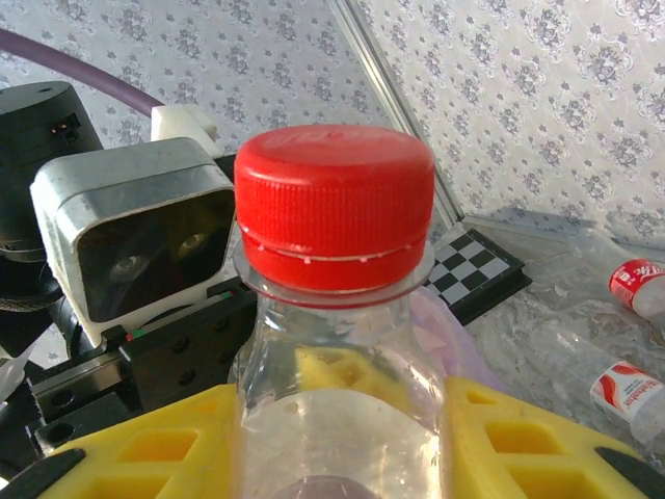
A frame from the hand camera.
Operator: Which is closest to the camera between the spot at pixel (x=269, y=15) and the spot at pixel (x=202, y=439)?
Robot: spot at pixel (x=202, y=439)
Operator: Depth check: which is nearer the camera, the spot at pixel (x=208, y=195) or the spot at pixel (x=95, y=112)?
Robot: spot at pixel (x=208, y=195)
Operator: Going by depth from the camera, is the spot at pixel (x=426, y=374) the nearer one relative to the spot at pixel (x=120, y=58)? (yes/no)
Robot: yes
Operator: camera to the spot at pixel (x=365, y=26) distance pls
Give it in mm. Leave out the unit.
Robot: 797
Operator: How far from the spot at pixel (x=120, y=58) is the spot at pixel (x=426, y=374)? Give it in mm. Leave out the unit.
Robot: 775
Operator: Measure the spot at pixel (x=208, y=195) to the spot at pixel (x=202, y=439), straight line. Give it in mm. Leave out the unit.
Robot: 62
